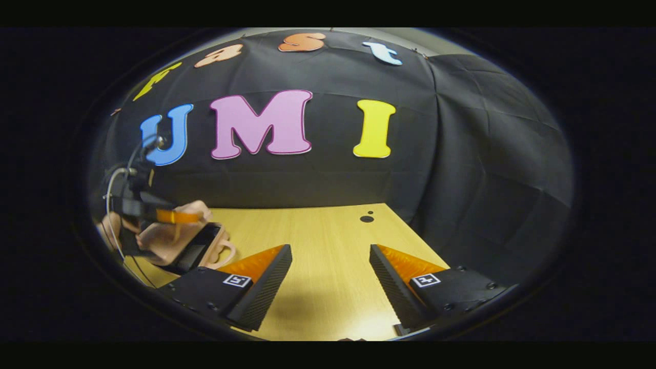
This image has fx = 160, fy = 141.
farther from camera: the spot at pixel 419,126 or the tabletop at 328,246?
The spot at pixel 419,126.

the spot at pixel 314,202 or the spot at pixel 363,108 nearer to camera
The spot at pixel 363,108.

Say the depth of the spot at pixel 307,258.
~38.7 cm.

At what distance from the camera does the spot at pixel 321,273 appear?
~33.6 cm.

Find the depth of the spot at pixel 228,149.
~43.1 cm.

Tell me the distance between the camera and the spot at pixel 402,239.
~45.7 cm.

